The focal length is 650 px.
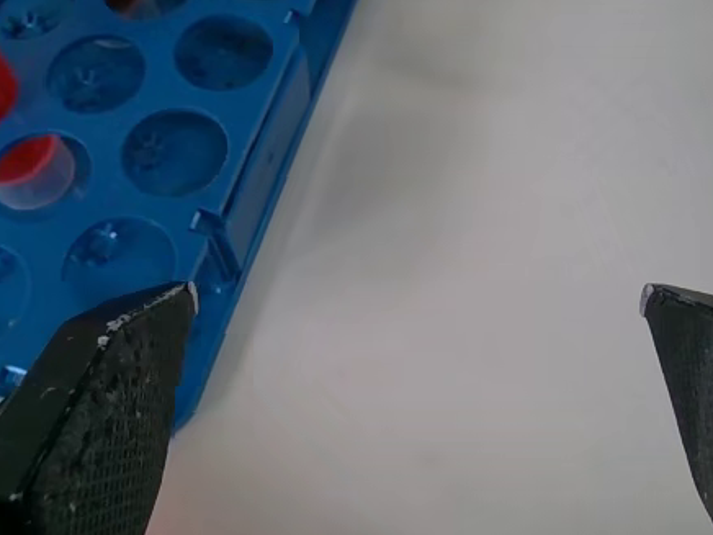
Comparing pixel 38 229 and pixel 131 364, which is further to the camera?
pixel 38 229

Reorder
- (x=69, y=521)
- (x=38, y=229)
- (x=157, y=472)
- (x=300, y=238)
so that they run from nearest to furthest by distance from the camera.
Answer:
(x=69, y=521) < (x=157, y=472) < (x=38, y=229) < (x=300, y=238)

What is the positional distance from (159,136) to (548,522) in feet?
0.49

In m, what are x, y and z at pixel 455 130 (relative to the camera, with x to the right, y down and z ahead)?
(0.034, -0.048, 0.224)

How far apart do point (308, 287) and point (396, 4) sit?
0.12 meters

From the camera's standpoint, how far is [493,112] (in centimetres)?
22.6

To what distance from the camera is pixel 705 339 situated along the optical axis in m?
0.08

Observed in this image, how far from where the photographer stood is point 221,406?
18.9 centimetres

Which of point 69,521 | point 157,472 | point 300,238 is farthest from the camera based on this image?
point 300,238

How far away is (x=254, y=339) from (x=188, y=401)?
0.086ft

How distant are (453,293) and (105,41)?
12.9cm

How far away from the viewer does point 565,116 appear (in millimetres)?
225

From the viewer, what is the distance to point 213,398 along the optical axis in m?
0.19

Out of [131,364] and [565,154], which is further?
[565,154]

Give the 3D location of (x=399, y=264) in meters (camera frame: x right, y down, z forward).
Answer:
(0.014, -0.001, 0.205)

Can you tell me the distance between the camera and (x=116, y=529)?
0.234ft

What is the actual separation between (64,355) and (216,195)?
0.322ft

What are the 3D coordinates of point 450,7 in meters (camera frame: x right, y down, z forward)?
(0.036, -0.100, 0.244)

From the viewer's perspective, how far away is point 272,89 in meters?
0.18

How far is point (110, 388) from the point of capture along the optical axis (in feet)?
0.23

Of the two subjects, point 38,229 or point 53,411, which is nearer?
point 53,411

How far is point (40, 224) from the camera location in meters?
0.16

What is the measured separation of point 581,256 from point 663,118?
0.06 metres
